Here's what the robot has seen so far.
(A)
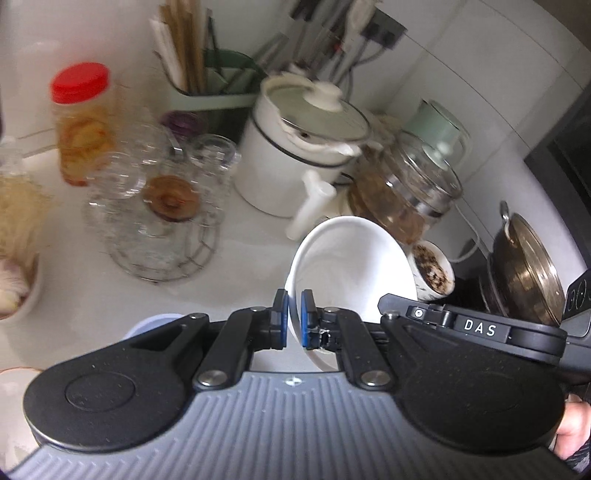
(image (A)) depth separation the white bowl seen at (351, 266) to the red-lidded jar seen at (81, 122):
2 inches.
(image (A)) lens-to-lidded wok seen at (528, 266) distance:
17 inches.
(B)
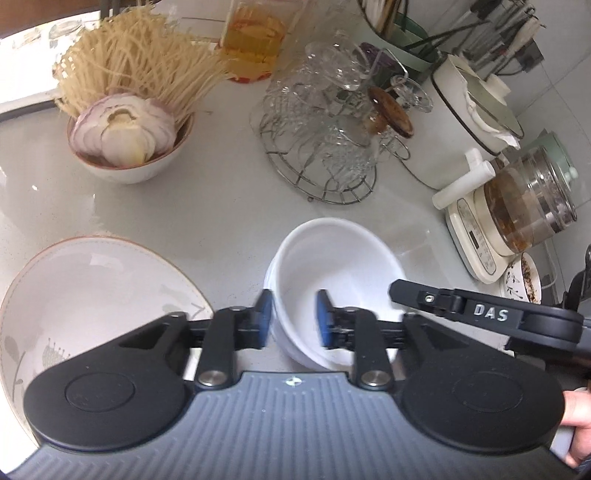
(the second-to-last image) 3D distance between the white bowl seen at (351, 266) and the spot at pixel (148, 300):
10 inches.
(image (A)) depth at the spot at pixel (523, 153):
25 inches.
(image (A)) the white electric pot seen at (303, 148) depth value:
14 inches.
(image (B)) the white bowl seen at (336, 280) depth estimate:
9 inches.
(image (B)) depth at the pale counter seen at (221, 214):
10 inches.
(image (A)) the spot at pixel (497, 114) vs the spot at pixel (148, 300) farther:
The spot at pixel (497, 114).
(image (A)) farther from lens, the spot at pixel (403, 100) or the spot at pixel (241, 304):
The spot at pixel (403, 100).
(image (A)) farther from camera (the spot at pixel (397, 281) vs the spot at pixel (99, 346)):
The spot at pixel (99, 346).
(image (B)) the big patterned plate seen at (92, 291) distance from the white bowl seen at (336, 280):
8 inches.
